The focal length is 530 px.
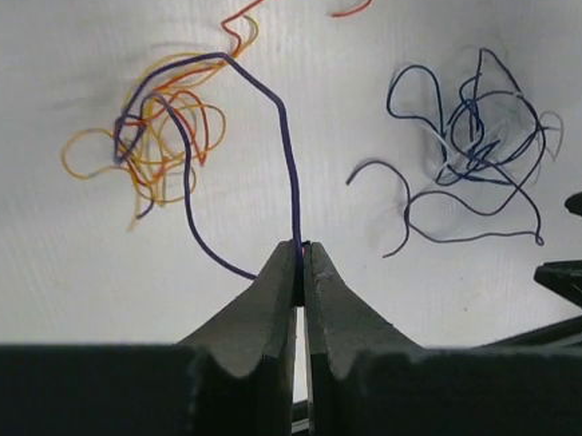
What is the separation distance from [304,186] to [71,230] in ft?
0.445

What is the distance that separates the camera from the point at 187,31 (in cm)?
27.0

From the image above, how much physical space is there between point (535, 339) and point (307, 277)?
1.310 ft

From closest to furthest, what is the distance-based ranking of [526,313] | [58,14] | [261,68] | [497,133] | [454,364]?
[454,364] < [58,14] < [261,68] < [497,133] < [526,313]

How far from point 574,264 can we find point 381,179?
12.5 centimetres

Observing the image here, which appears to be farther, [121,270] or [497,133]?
[497,133]

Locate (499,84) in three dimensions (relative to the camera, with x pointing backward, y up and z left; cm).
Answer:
(-33.7, 8.8, -13.8)

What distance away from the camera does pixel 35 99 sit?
0.262m

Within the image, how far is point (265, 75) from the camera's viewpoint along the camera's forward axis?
0.290m

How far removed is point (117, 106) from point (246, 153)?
75mm

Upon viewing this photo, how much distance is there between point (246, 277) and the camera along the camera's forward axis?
0.338 metres

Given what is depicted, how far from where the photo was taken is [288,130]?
0.306 m

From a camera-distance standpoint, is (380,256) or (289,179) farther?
(380,256)

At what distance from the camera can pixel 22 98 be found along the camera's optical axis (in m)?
0.260

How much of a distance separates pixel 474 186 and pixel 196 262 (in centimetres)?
19.6

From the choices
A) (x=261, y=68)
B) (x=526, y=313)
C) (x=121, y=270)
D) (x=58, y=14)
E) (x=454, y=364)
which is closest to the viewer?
(x=454, y=364)

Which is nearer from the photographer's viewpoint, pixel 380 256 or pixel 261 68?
pixel 261 68

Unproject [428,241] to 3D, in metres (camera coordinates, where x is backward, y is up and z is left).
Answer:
(-0.369, -0.016, -0.097)

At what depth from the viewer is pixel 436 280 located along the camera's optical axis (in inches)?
15.15

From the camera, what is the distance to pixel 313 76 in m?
0.298

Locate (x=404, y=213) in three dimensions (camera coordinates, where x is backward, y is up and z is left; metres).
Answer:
(-0.354, 0.003, -0.077)

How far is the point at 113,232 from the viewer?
0.300 metres

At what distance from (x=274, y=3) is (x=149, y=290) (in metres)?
0.182
